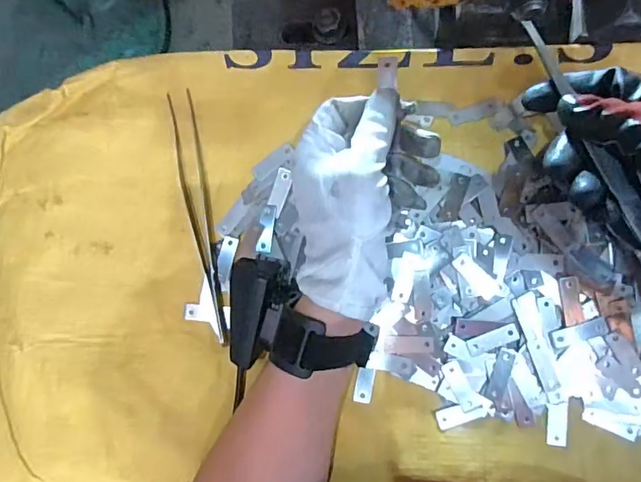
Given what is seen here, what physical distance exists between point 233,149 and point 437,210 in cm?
15.8

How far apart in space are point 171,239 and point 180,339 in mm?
75

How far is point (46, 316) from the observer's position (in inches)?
14.07

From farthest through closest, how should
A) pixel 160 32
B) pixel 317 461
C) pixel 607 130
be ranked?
pixel 160 32 → pixel 317 461 → pixel 607 130

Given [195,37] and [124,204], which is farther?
[195,37]

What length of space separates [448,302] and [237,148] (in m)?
0.191

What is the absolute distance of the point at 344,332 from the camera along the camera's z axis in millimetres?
284

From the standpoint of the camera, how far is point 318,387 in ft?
1.003

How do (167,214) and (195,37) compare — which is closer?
(167,214)

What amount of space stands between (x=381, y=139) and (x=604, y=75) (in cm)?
14.5

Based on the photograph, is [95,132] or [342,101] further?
[95,132]

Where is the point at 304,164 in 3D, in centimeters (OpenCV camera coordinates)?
(-0.9, -4.5, 28.6)

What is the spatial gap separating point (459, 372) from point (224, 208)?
8.15 inches

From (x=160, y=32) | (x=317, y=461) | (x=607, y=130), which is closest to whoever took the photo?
(x=607, y=130)

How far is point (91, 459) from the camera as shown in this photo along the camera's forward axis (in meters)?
0.357

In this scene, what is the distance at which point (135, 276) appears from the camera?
365 mm

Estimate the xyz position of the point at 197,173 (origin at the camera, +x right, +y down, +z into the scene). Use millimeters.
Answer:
(-94, -51, 367)

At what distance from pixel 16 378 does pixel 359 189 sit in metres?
0.298

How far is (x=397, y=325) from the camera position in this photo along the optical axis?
1.119ft

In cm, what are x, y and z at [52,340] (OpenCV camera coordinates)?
(-19.7, 7.3, 35.6)

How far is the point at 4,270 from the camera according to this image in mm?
362

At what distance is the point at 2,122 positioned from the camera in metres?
0.375

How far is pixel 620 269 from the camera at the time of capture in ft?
1.062
